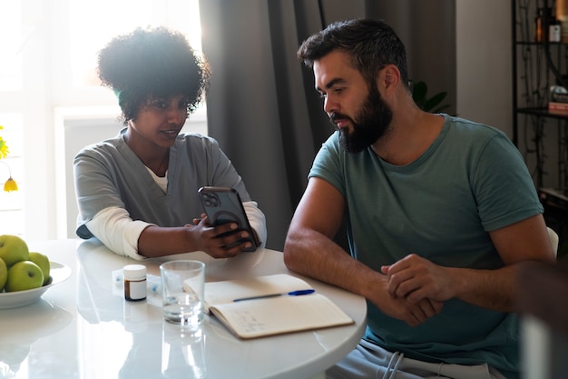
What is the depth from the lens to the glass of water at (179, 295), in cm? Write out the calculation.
Edges: (183, 259), (183, 328)
Physical size across the line of sight ≈ 11.7 cm
Size in the image = 328 − 259 = 69 px
Focal length ≈ 720 px
Depth = focal length × physical size / size in the image = 720 × 11.7 / 69 = 122.1 cm
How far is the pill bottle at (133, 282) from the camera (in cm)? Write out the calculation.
Edges: (134, 264), (135, 301)
Physical size across the line of sight ≈ 6.9 cm
Size in the image = √((135 − 134)² + (301 − 264)²) = 37 px
Depth = focal length × physical size / size in the image = 720 × 6.9 / 37 = 134.3 cm
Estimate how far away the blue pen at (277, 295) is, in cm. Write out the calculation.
Edges: (234, 299), (315, 291)
Physical size across the line of sight ≈ 15.3 cm
Size in the image = √((315 − 234)² + (299 − 291)²) = 81 px
Depth = focal length × physical size / size in the image = 720 × 15.3 / 81 = 136.0 cm
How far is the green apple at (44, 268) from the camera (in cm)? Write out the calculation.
Edges: (30, 251), (48, 283)
Physical size across the line of sight ≈ 6.8 cm
Size in the image = √((48 − 30)² + (283 − 251)²) = 37 px
Depth = focal length × physical size / size in the image = 720 × 6.8 / 37 = 132.3 cm
